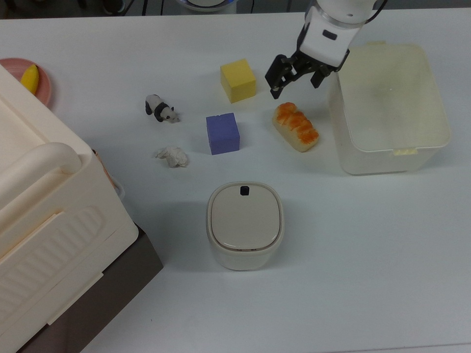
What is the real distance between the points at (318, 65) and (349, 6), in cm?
16.1
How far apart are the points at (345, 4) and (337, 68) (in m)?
0.208
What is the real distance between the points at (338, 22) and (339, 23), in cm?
0.2
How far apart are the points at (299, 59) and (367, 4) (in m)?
0.151
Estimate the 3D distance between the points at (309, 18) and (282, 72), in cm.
11.1
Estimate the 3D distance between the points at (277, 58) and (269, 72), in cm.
3.6
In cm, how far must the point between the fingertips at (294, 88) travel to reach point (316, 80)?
4.6
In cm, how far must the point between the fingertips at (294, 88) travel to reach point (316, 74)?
5.0
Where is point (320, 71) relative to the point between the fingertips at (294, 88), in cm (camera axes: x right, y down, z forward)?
4.8, -3.0, -1.5
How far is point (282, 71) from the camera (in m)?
0.734
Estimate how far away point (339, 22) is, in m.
0.632
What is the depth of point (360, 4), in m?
0.605
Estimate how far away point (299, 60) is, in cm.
73.1
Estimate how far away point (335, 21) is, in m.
0.631
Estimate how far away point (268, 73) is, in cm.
76.1
